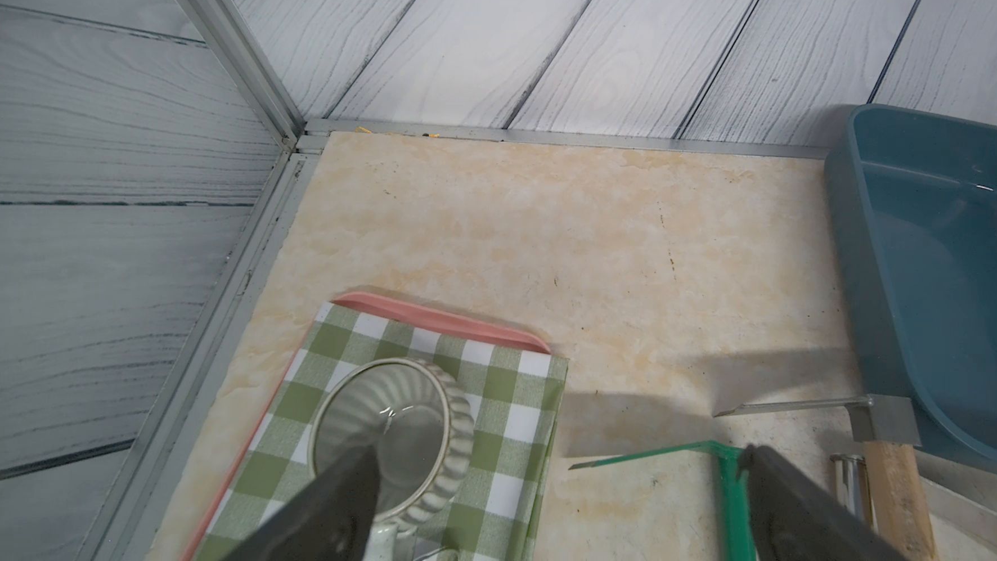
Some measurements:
Is the claw right of the ribbed bowl @ (x=398, y=404)? -> yes
Robot gripper question: is the green checked cloth @ (x=511, y=381) more than 40 centimeters from the fingertips in a straight line? -> no
Advancing 20 centimeters: do the gripper fingertips pass the ribbed bowl @ (x=398, y=404)? -> yes
